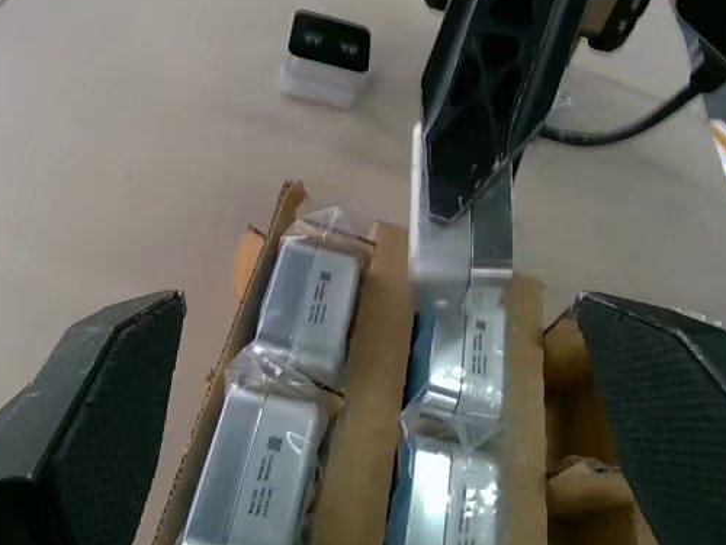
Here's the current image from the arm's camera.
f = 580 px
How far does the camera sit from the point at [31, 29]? I'd estimate 23.9 centimetres.
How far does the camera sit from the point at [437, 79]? I'd estimate 12.1 centimetres.
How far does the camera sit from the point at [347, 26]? I'd estimate 27.7 centimetres.
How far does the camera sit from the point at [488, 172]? I'd estimate 11.8 centimetres.
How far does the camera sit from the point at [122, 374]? I'd estimate 7.1 centimetres.
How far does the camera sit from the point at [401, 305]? I'd estimate 17.4 centimetres.
